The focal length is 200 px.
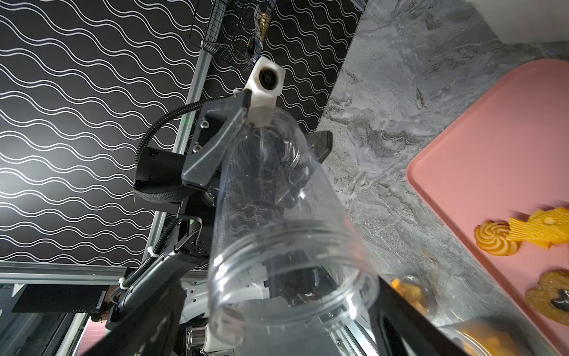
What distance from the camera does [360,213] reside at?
0.454 metres

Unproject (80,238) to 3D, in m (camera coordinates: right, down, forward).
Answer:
(-0.531, 0.162, 0.540)

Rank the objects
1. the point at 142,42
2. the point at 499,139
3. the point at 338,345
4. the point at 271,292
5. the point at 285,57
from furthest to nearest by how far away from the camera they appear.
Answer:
the point at 285,57 → the point at 142,42 → the point at 338,345 → the point at 499,139 → the point at 271,292

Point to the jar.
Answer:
[286,215]

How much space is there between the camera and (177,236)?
0.289m

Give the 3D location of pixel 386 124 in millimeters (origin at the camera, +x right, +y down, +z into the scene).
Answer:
(252, -105, 451)

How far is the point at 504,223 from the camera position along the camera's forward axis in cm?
26.2

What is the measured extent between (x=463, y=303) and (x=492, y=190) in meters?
0.154

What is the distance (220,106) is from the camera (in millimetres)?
165

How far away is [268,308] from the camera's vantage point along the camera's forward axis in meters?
0.067

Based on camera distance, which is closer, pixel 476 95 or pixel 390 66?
pixel 476 95

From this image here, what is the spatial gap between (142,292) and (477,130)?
1.866 ft

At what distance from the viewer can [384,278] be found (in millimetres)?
376

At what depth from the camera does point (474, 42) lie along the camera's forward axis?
344 millimetres

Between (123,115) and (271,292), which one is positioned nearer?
(271,292)

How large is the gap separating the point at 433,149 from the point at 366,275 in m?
0.390

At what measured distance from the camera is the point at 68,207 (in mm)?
510

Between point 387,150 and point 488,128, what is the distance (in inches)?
6.22
